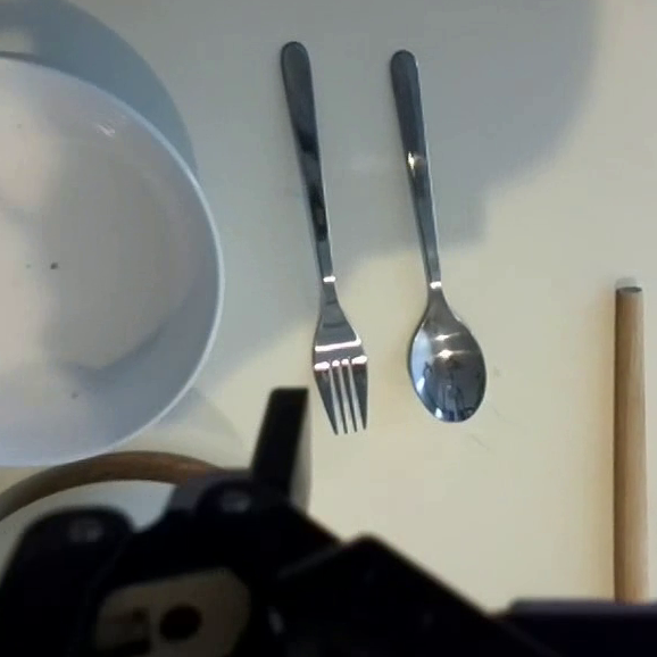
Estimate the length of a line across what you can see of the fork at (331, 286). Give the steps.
Physical size ~ 19.4 cm
Edge pixels: (307, 54), (346, 431)
Apparent size = sqrt((346 - 307)**2 + (431 - 54)**2) = 379 px
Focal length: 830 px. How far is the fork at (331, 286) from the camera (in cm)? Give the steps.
Depth = focal length * physical size / apparent size = 830 * 19.4 / 379 = 42.5 cm
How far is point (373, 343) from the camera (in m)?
0.442
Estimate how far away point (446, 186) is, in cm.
42.0
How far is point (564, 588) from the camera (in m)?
0.512
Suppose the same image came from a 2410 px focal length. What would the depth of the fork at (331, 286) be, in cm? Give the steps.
Depth = focal length * physical size / apparent size = 2410 * 19.4 / 379 = 123.4 cm
